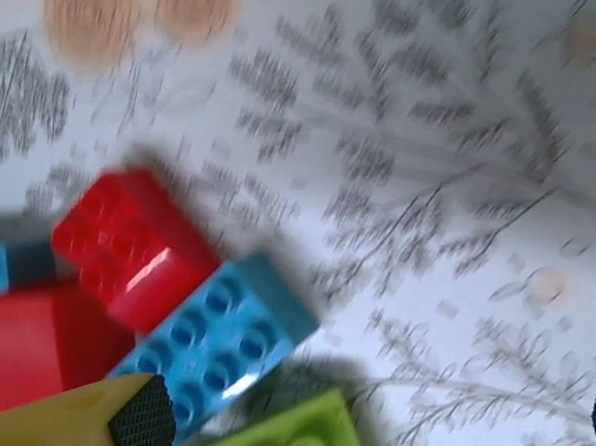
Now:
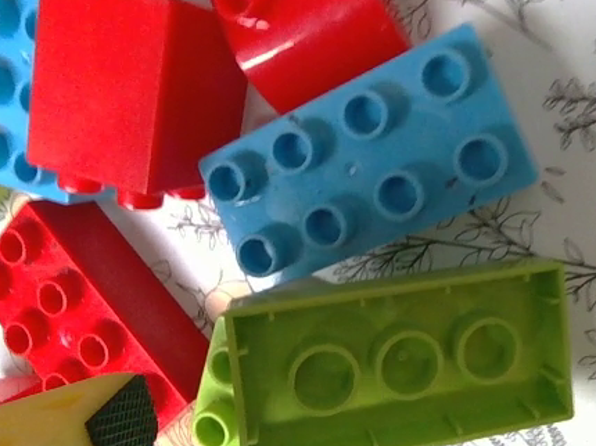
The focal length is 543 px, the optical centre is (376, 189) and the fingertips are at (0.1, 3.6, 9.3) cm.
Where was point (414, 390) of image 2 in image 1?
out of view
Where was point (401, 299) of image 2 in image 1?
[237, 445]
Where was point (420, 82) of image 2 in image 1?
[204, 309]
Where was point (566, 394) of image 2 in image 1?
out of view
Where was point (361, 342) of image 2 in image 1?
out of view
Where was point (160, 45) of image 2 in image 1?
[50, 324]
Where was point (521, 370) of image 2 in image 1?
out of view
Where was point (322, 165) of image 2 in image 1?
[169, 369]
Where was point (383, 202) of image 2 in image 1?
[208, 385]
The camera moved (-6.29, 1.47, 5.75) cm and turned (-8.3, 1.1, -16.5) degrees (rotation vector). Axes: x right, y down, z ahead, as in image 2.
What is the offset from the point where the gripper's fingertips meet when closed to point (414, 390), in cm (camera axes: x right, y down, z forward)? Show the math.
Match in image 1: out of view, so can't triangulate
Depth by eye ≈ 10.2 cm
Right of the camera = (x − centre x) × depth / focal length = (414 − 376) × 10.2 / 543 = 0.7 cm
Down from the camera = (y − centre y) × depth / focal length = (390 − 189) × 10.2 / 543 = 3.8 cm
Offset = (right, down, depth) − fingertips = (0.7, 3.8, 10.2) − (0.1, 3.6, 9.3) = (0.6, 0.2, 0.9) cm
Between the fingers? maybe
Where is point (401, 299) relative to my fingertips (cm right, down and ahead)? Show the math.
Match in image 1: (237, 445)
Lens distortion: small
Corrected for the turn = (237, 445) rotated by (8.3, -1.1, 16.5) degrees = (180, 308)
Shift in x = 180 − 401 = -221 px
Pixels from centre = 180 − 376 = -196 px
Depth = (focal length × move right − pixels from centre × move ahead) / shift = (543 × (-6.29) − (-196) × 5.75) / (-221) = (-3415.47 − (-1127)) / (-221) = -2288.47 / (-221) = 10.4 cm
Right of the camera = (x − centre x) × depth / focal length = (401 − 376) × 10.4 / 543 = 0.5 cm
Down from the camera = (y − centre y) × depth / focal length = (299 − 189) × 10.4 / 543 = 2.1 cm
Offset = (right, down, depth) − fingertips = (0.5, 2.1, 10.4) − (0.1, 3.6, 9.3) = (0.4, -1.5, 1.1) cm
Between the fingers? no
